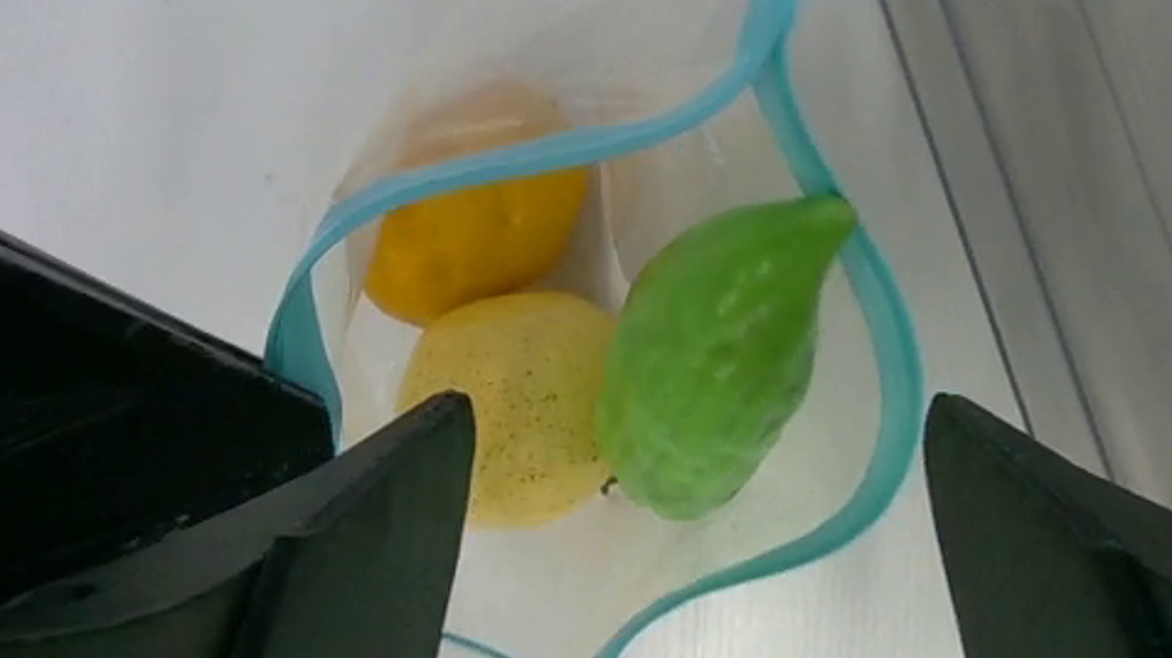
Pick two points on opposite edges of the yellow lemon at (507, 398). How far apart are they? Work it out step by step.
Physical span: about 7.0 cm
Opposite edges: (507, 296), (507, 526)
Apparent span = 526 - 296 = 230 px
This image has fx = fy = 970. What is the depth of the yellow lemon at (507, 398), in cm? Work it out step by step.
Depth = focal length * physical span / apparent span = 970 * 7.0 / 230 = 29.5 cm
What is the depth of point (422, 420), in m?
0.133
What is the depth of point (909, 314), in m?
0.325
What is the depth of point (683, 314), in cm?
21.4
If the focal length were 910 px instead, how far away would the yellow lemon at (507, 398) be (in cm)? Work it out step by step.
Depth = focal length * physical span / apparent span = 910 * 7.0 / 230 = 27.7 cm
